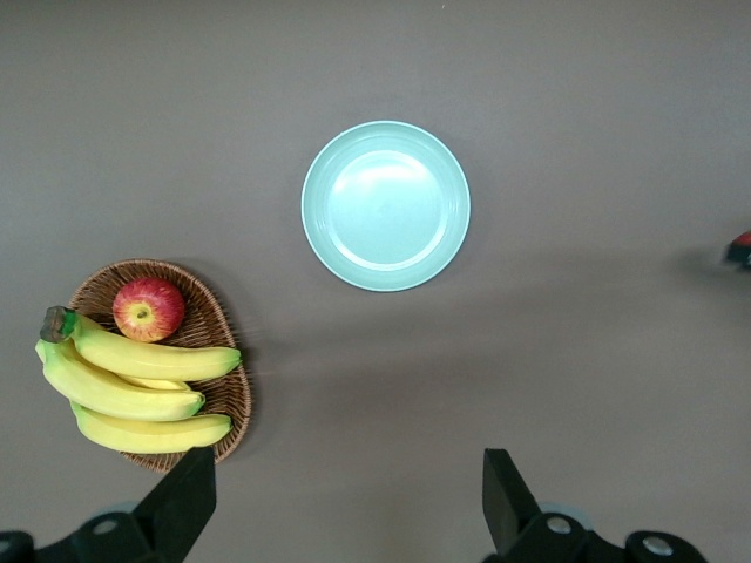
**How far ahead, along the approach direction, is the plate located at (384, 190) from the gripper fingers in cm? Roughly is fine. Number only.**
40

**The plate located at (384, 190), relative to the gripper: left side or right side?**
right

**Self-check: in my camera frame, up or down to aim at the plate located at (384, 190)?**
up

